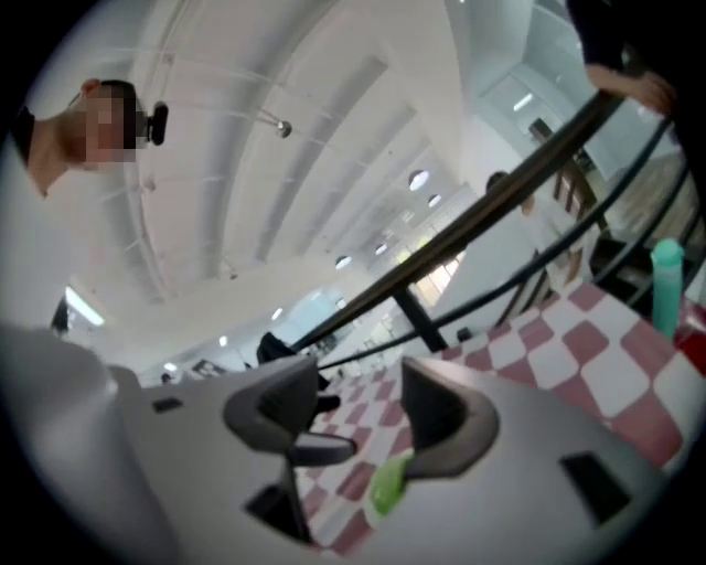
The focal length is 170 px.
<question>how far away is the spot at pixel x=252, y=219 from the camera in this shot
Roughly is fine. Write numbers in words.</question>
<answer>Eleven feet</answer>
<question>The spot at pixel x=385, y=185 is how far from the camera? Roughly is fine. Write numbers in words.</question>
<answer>Sixteen feet</answer>
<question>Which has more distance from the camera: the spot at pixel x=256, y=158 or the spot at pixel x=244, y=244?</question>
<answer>The spot at pixel x=244, y=244</answer>
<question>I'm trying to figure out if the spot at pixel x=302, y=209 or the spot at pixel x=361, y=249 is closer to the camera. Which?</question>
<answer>The spot at pixel x=302, y=209</answer>
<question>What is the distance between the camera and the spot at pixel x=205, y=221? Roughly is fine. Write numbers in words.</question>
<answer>Eight feet</answer>
